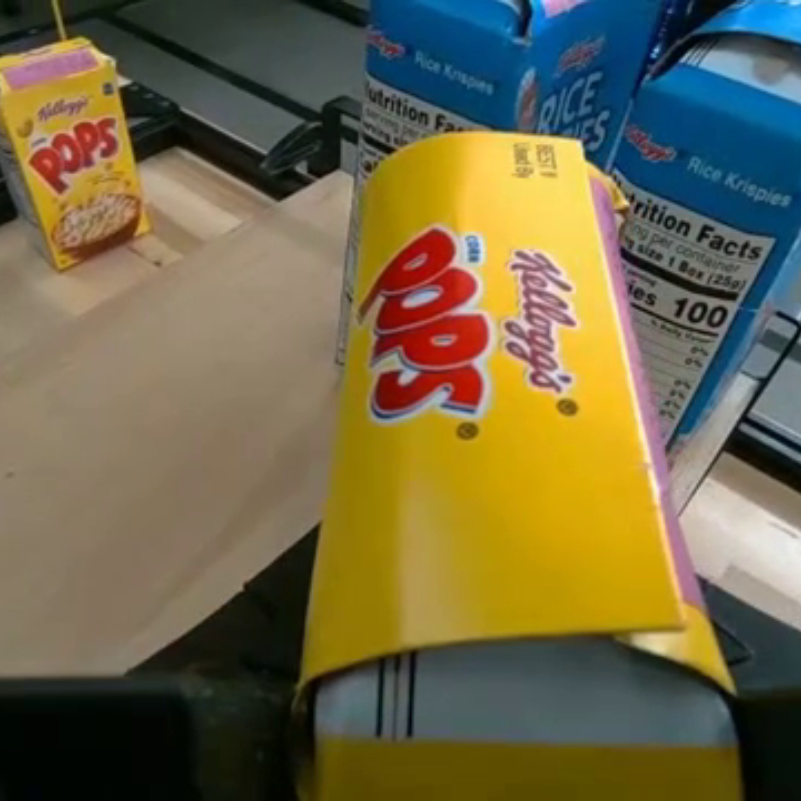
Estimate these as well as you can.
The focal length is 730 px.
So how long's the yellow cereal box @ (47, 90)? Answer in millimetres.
130 mm

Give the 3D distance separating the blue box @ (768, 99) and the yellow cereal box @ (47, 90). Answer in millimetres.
420 mm

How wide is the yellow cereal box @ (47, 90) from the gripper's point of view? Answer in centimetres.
7.9 cm

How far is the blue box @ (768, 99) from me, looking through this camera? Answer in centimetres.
12.2 cm

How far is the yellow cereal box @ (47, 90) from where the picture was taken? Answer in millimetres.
419 mm

